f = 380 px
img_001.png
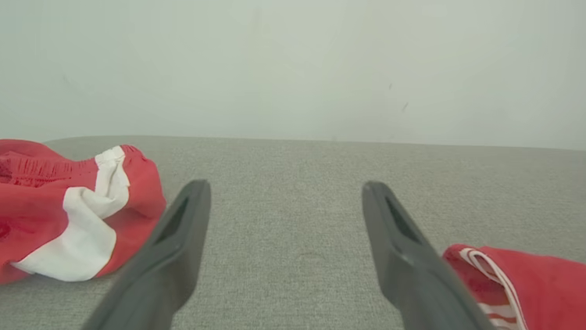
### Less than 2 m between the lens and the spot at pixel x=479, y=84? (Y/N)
Y.

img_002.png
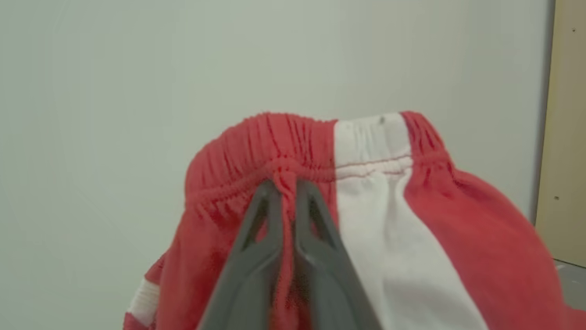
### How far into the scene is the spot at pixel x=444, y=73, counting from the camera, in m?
About 0.655 m.

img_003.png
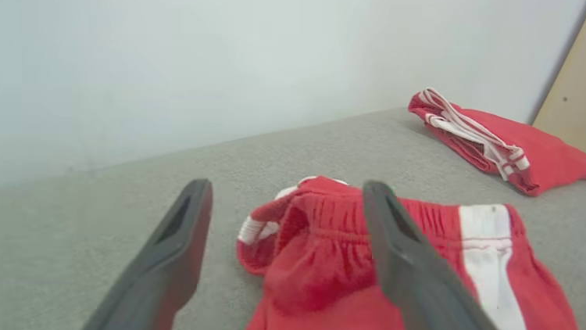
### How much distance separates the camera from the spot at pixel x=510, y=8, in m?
About 0.873 m.

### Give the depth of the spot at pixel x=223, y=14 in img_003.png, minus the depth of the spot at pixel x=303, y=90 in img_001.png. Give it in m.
-0.163 m.

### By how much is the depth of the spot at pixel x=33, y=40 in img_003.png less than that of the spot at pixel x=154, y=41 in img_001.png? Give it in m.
0.225 m.

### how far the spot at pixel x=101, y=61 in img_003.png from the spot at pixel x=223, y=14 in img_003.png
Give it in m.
About 0.168 m.

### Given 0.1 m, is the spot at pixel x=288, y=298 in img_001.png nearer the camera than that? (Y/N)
N.

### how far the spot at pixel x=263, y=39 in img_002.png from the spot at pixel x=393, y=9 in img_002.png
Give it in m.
About 0.229 m.

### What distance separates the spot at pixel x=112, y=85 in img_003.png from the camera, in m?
About 0.460 m.

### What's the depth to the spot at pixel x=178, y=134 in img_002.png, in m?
About 0.453 m.

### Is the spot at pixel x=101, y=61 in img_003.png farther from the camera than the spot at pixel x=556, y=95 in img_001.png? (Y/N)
N.

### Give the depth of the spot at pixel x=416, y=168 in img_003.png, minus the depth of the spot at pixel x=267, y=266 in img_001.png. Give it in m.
0.118 m.

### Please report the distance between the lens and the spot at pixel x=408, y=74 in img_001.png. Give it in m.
About 0.666 m.

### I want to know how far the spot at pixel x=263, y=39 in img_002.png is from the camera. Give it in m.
About 0.476 m.

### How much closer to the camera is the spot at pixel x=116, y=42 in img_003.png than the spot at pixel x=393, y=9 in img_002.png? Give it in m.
0.141 m.

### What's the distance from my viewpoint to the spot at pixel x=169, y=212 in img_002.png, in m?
About 0.455 m.

